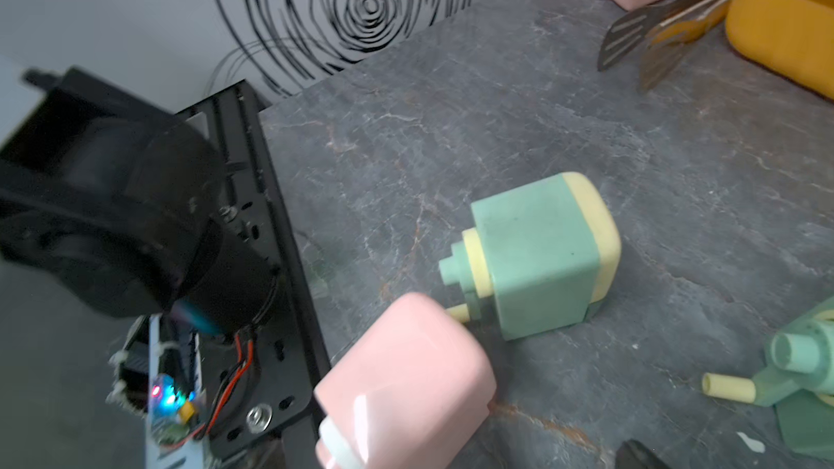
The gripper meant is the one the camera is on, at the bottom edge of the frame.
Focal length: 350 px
Query: How far forward along the approach axis does the pink sharpener at [407, 393] sit relative to the gripper's fingertips?
Result: 40 mm
Query: If the end effector should aim straight at the green sharpener at [539, 253], what in-plane move is needed?
Result: Right: 41 mm, then up: 19 mm
Query: Which way, and how far, should the hand shift sideways to be centered on the pink sharpener at [407, 393]?
Result: Left: 17 mm
Query: What's the remaining forward stroke to the green sharpener at [539, 253]?
Result: 83 mm
